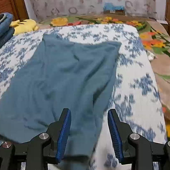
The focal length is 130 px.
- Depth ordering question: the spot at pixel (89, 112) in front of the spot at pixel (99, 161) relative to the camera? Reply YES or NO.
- NO
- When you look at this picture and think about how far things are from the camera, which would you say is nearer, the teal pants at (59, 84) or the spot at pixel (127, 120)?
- the spot at pixel (127, 120)
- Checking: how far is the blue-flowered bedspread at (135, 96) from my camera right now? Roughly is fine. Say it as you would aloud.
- twenty-two centimetres
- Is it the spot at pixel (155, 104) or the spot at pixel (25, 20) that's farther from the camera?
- the spot at pixel (25, 20)
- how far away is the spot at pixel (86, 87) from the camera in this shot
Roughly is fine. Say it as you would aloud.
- twenty-four centimetres
